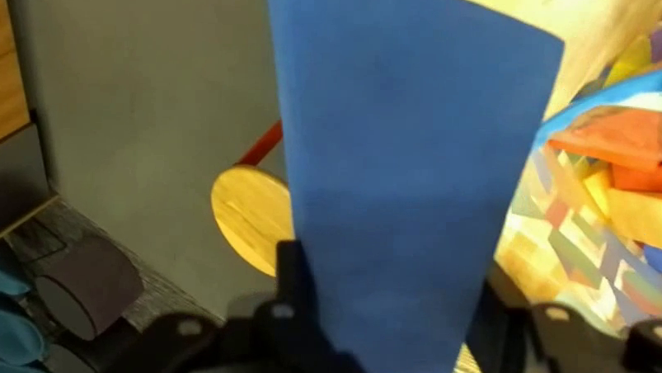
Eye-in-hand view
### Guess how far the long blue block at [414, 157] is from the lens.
14.2 cm.

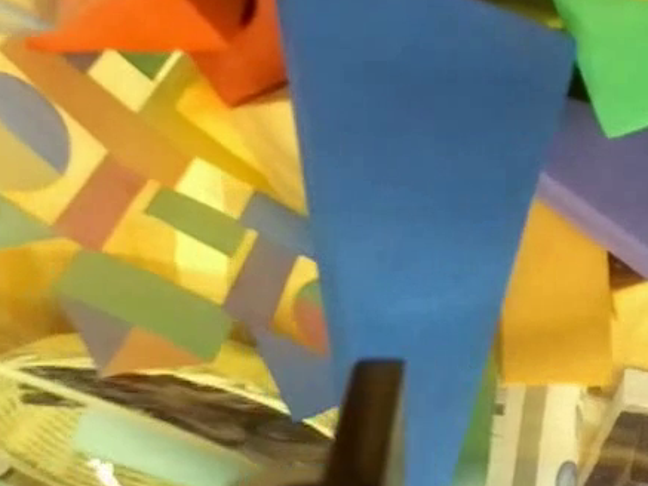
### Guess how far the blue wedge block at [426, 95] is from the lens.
24.8 cm.

